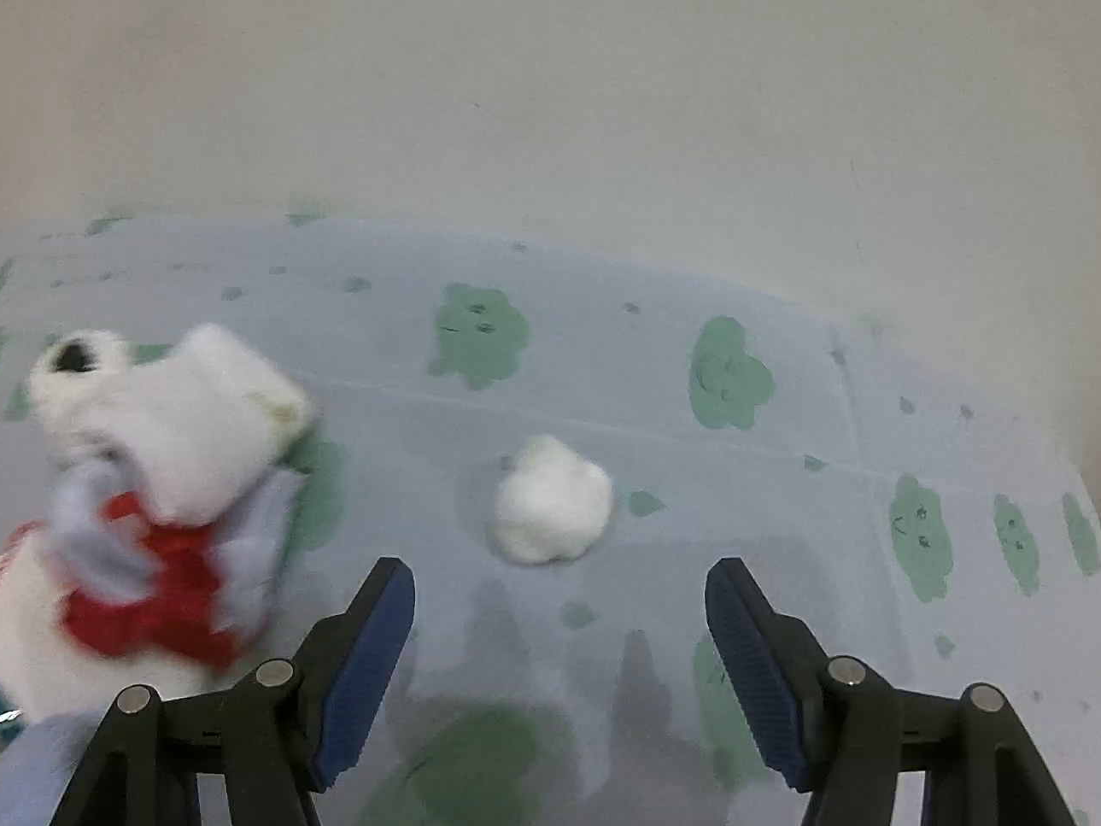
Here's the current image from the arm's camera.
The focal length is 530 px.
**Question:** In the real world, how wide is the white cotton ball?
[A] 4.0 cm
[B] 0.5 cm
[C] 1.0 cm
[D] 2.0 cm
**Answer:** [A]

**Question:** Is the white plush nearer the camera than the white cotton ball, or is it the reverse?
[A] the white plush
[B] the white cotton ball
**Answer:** [A]

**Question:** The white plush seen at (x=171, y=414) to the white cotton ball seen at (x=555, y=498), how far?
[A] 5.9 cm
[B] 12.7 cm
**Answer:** [B]

